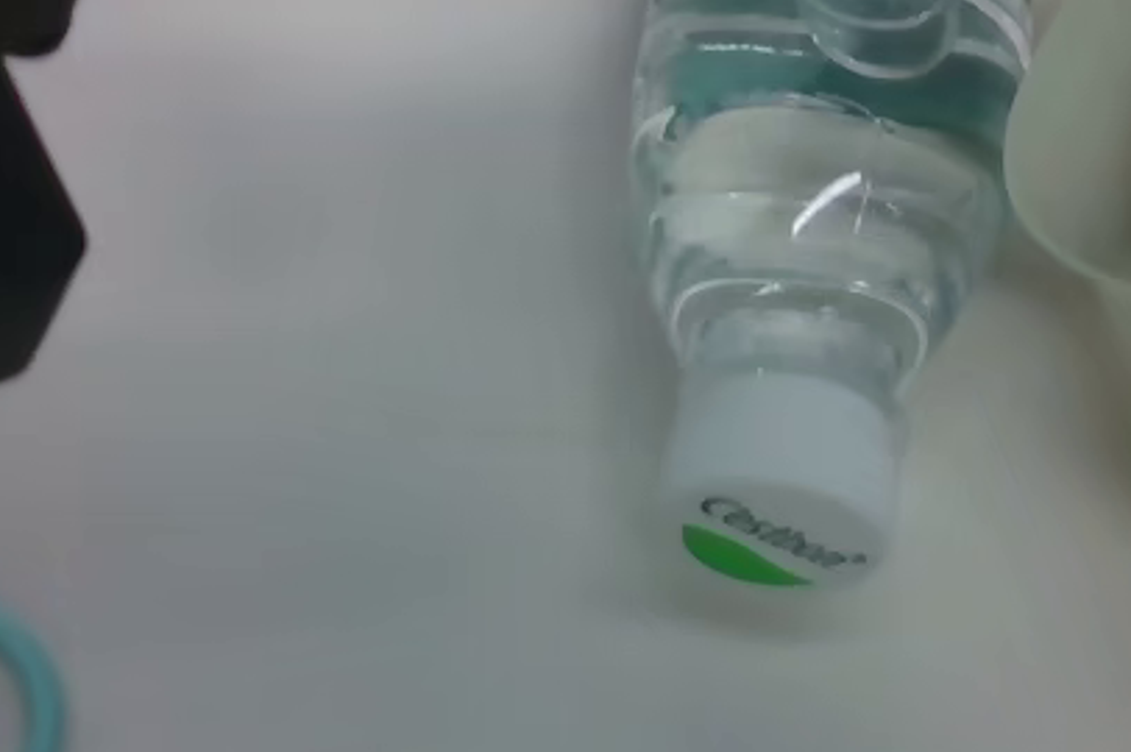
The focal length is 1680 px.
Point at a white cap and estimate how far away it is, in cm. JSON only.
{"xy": [778, 460], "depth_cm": 21.3}
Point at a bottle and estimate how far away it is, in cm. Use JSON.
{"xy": [834, 48], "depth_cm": 23.2}
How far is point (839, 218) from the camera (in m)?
0.224
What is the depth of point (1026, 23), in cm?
25.1
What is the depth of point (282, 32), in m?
0.286
